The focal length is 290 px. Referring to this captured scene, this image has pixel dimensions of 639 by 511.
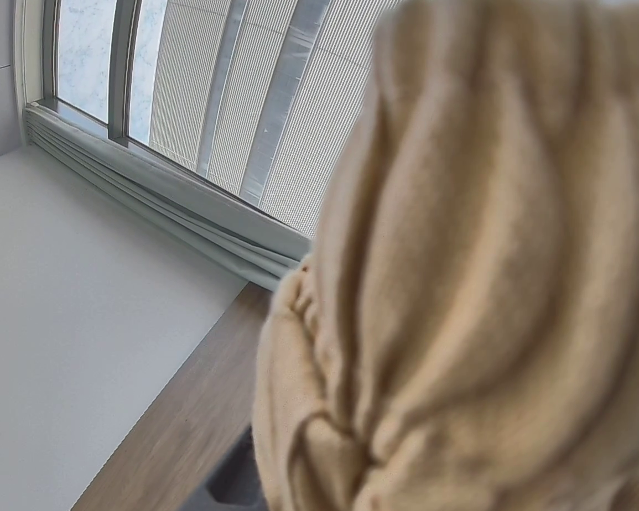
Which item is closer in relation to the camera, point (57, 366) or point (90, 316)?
point (57, 366)

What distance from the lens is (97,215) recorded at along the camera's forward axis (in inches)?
49.69

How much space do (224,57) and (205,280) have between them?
0.972 meters

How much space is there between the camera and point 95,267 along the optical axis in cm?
107.6

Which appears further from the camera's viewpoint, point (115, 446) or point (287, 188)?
point (287, 188)

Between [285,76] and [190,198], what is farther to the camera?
[190,198]

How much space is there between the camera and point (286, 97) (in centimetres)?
98.5

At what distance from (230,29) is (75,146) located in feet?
3.597

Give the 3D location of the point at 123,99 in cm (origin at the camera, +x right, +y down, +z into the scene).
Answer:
(-105.8, -84.1, 122.5)

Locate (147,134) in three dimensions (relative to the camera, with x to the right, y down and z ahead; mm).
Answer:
(-911, -640, 1303)

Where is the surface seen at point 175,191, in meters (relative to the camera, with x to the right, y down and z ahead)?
(-0.635, -0.282, 1.158)

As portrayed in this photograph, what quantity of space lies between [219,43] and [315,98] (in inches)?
19.16

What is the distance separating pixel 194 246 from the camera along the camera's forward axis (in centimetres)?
122.7

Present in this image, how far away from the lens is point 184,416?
32.42 inches

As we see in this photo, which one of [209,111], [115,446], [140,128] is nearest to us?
[115,446]

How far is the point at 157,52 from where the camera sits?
1.046 meters

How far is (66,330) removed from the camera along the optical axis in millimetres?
844

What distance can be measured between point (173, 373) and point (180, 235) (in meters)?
0.611

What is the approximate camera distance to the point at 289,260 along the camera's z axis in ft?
3.809

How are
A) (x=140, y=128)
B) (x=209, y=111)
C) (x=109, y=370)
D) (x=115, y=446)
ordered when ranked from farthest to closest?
(x=140, y=128) > (x=209, y=111) > (x=109, y=370) > (x=115, y=446)

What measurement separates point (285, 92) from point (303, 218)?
508 millimetres

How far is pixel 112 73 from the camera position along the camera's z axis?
1.101m

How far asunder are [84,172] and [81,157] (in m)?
0.089
